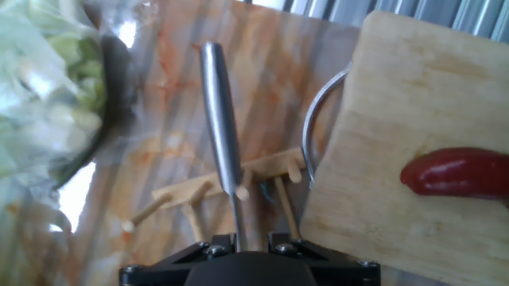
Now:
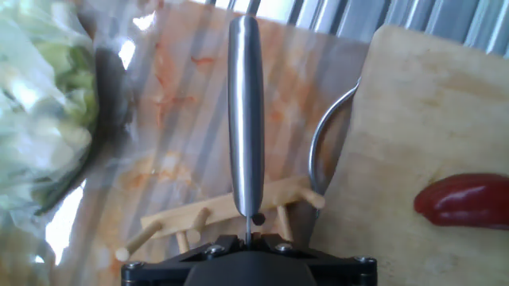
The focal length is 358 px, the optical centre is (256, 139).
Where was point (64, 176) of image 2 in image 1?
[77, 155]
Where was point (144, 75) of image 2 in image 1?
[148, 61]
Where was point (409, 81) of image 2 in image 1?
[397, 62]
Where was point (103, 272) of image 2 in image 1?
[116, 239]
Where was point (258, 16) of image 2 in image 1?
[254, 4]
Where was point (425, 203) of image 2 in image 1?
[409, 176]
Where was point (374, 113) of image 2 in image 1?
[364, 93]
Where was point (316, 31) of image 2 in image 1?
[309, 16]
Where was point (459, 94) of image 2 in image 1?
[444, 74]
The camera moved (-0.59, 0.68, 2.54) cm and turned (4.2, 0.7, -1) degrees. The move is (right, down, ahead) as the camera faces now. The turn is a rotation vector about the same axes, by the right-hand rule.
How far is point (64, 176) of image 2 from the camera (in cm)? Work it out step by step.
In image 1: (77, 155)
Lens distortion: small
With the camera's turn undone = (77, 155) rotated by (-4.2, -0.7, 1) degrees = (70, 178)
Disparity in x = 70 - 64 = 6 px, too small to triangulate
Depth ~ 31.4 cm
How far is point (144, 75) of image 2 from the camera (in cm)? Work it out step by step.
In image 1: (148, 61)
Lens distortion: small
With the camera's turn undone = (148, 61) rotated by (-4.2, -0.7, 1) degrees = (146, 86)
Disparity in y = 86 - 75 = 11 px
Pixels from centre = 86 - 139 = -53 px
Depth = (focal length * move down - pixels from centre * move ahead) / disparity = (358 * 0.68 - (-53) * 2.54) / 11 = (243.44 - (-134.62)) / 11 = 378.06 / 11 = 34.4 cm
